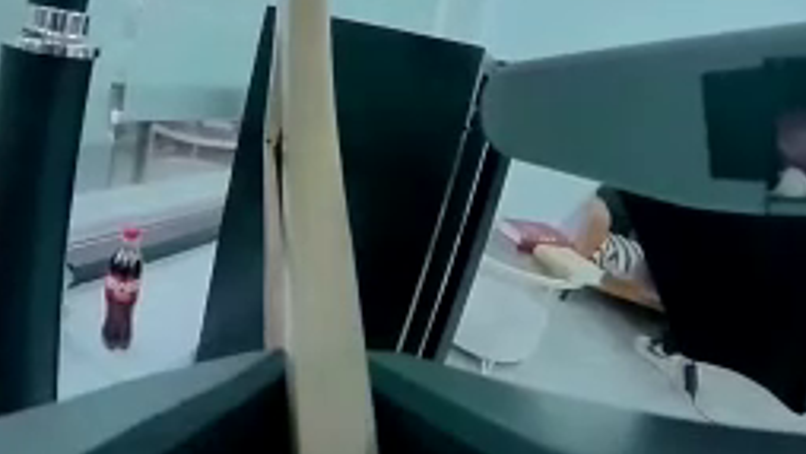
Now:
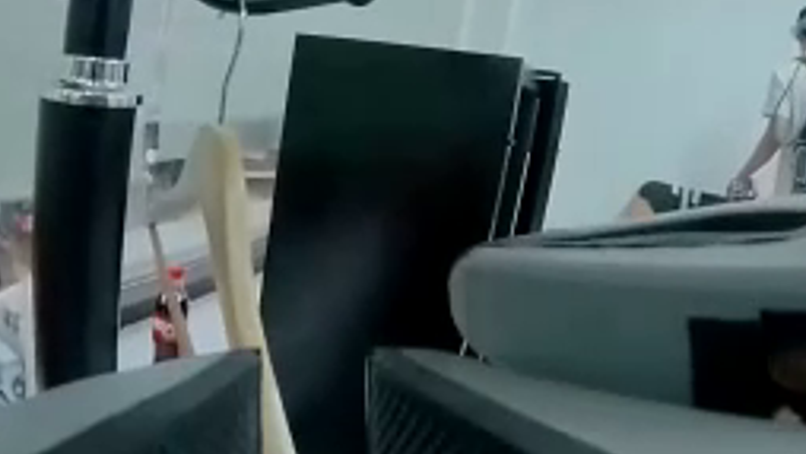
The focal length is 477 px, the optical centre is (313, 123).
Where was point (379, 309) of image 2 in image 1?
hidden
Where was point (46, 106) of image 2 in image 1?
[6, 53]
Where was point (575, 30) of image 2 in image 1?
[550, 28]
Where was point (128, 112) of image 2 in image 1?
[85, 64]
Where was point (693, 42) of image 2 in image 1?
hidden
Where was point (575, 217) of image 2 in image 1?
[533, 211]
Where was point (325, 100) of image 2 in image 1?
hidden
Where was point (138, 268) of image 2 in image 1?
[96, 227]
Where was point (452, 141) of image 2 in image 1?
[410, 123]
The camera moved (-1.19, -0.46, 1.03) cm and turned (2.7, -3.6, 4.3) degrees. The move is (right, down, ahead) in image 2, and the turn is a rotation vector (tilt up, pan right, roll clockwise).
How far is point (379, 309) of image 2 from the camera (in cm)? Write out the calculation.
Match in image 1: hidden, so can't triangulate
Depth ≈ 70.4 cm
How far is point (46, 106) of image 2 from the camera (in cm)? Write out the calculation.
Match in image 1: (6, 53)
Lens distortion: too large to triangulate
Depth ≈ 21.3 cm
